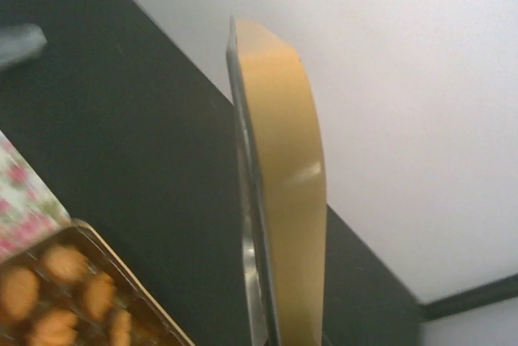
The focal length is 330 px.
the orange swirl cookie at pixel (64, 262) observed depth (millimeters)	283
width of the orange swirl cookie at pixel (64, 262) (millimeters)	38
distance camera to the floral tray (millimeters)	314
